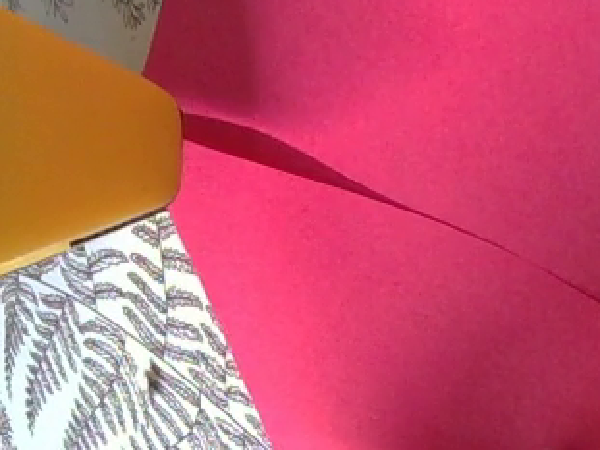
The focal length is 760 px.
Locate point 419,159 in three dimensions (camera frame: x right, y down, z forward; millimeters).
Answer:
(15, -8, 95)

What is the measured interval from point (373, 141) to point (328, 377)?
0.035 m

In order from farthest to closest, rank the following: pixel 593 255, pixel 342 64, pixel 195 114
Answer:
pixel 195 114, pixel 342 64, pixel 593 255

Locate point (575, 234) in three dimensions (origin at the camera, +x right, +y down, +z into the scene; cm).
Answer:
(3.1, 0.1, 8.1)

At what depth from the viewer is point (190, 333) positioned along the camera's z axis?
144mm

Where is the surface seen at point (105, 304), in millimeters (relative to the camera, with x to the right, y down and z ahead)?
(-40, 17, 165)

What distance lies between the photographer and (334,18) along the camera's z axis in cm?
10.2

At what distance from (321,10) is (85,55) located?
32mm

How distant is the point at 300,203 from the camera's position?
0.110m

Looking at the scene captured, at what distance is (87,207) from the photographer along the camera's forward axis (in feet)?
0.301

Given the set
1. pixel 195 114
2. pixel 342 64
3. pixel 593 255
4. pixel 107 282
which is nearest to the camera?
pixel 593 255

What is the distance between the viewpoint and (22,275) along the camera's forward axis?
0.631ft

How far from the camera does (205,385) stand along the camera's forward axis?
14.3cm

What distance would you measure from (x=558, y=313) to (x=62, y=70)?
2.48 inches

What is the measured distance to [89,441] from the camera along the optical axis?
17.8cm

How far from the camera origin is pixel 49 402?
19.1 centimetres

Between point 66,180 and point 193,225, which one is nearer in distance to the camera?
point 66,180

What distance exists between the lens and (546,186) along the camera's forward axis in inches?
3.25

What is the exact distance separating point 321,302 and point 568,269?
3.9 cm

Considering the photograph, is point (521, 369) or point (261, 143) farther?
point (261, 143)

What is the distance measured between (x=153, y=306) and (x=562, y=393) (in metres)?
0.089

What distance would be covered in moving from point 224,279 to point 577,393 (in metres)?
0.060

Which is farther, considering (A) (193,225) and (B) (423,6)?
(A) (193,225)
